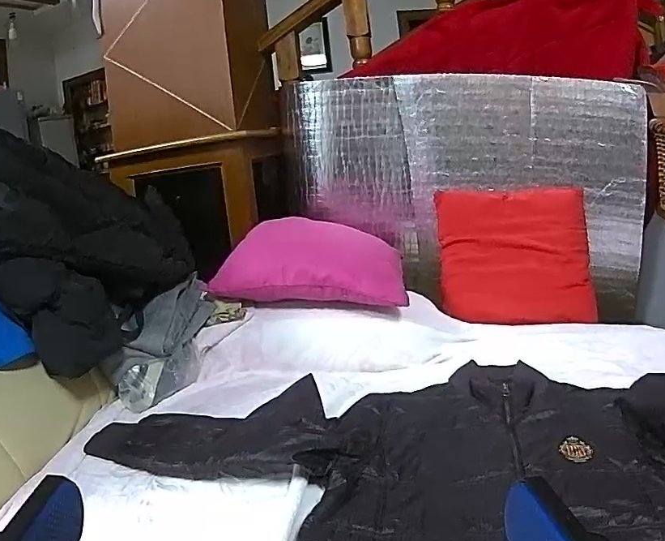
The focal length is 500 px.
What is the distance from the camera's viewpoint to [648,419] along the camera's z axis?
22.00 inches

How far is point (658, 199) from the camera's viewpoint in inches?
44.69

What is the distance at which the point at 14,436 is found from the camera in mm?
613

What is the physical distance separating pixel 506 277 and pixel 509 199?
0.235 metres

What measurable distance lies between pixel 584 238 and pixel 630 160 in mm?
264

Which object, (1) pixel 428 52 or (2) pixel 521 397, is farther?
(1) pixel 428 52

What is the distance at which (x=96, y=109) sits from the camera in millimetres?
4741

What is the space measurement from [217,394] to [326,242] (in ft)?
1.273

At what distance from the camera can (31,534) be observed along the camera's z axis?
0.074m

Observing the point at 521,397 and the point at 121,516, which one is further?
the point at 521,397

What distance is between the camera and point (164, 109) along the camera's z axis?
1191 millimetres

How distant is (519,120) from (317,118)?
543 mm

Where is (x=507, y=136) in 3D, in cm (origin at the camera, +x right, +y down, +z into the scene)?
(46.7, -36.4, 124.0)

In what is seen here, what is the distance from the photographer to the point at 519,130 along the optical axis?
1.224 metres

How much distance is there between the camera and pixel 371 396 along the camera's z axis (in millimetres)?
744

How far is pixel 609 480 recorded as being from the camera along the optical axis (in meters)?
0.503

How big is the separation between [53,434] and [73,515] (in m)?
0.739

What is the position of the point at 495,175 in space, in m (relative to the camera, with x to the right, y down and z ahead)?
(0.441, -0.263, 1.283)

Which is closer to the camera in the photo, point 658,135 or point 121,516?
point 121,516

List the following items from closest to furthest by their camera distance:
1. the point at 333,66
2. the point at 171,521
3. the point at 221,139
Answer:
the point at 171,521, the point at 221,139, the point at 333,66

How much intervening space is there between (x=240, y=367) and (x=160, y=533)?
0.467m

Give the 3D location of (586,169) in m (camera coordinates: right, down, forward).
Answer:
(0.684, -0.289, 1.203)

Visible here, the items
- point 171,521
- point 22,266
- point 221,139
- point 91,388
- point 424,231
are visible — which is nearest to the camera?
point 171,521
